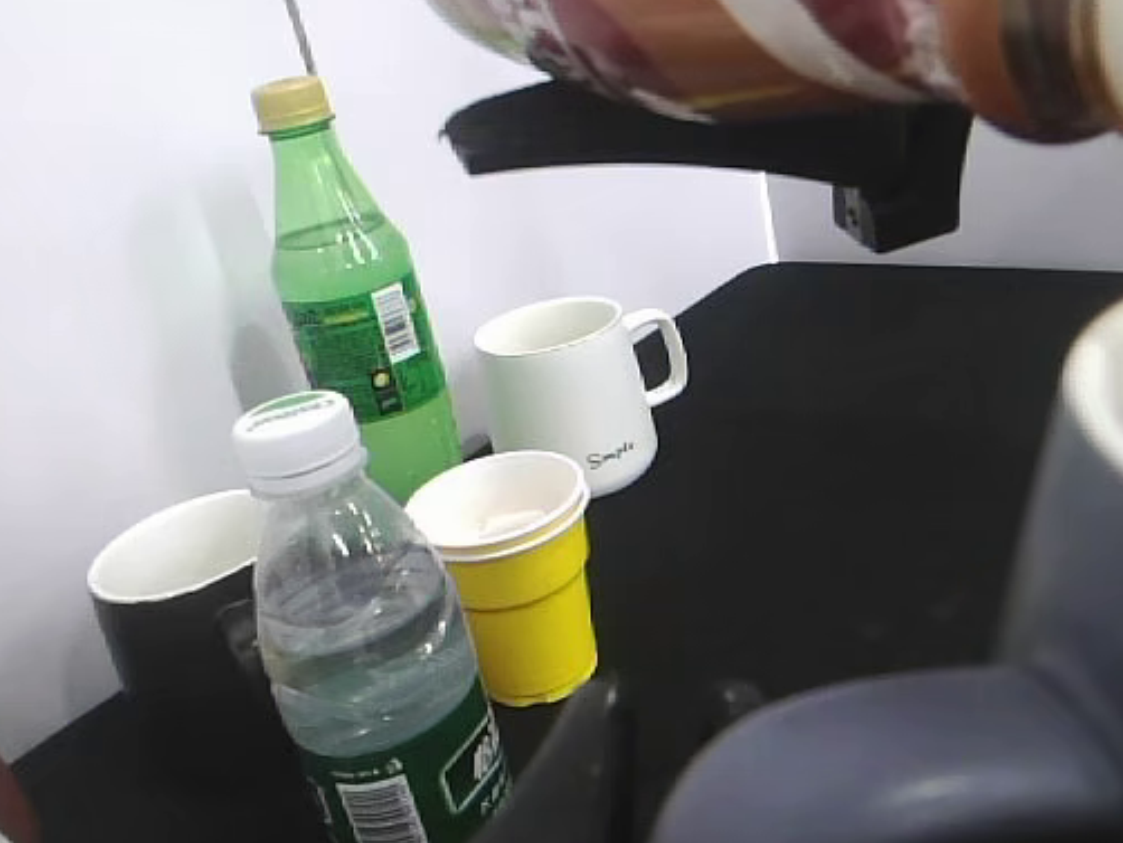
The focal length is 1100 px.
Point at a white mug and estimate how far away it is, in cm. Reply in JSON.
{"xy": [562, 381], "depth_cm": 57.9}
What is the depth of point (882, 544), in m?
0.496
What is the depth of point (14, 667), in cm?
47.8
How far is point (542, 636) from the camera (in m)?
0.433
